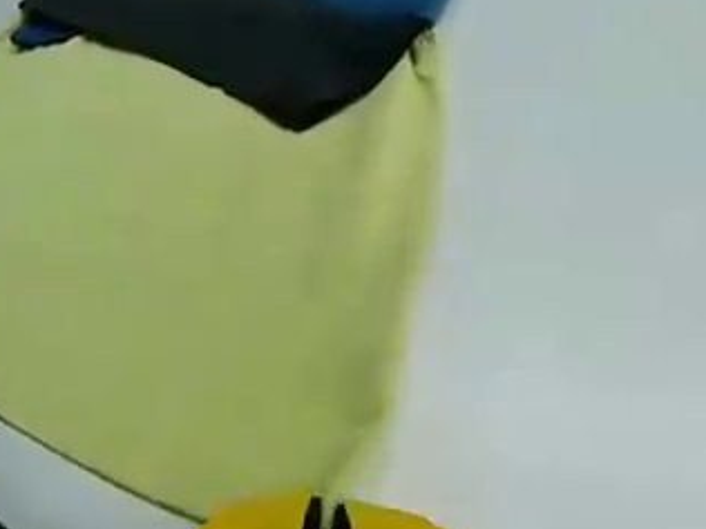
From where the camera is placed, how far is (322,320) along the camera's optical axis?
0.496 feet

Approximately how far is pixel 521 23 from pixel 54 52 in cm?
30.0

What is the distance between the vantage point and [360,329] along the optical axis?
150 millimetres

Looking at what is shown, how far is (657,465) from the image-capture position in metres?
0.126

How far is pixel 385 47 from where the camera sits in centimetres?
21.9

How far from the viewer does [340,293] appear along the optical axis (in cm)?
15.6

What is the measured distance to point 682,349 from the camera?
0.486ft

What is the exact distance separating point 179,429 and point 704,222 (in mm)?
239

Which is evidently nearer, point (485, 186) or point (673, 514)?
point (673, 514)

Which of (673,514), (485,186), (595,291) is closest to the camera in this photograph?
(673,514)

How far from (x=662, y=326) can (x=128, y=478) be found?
0.196m

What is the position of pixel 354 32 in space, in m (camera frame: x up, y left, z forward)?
(0.121, -0.002, 0.226)

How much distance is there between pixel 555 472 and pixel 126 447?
0.445ft

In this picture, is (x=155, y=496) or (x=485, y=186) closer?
(x=155, y=496)

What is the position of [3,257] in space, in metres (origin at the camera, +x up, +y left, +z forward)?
(0.004, 0.150, 0.163)

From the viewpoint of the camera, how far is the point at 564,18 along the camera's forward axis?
0.869 feet

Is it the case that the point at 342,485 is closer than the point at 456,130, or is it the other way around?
the point at 342,485

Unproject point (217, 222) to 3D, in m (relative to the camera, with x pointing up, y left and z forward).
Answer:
(0.016, 0.050, 0.171)

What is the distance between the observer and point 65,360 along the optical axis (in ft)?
0.468

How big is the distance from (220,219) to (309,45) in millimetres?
112

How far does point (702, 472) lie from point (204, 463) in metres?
0.172

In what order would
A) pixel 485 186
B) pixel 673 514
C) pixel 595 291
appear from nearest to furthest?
1. pixel 673 514
2. pixel 595 291
3. pixel 485 186

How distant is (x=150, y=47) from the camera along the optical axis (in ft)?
0.755
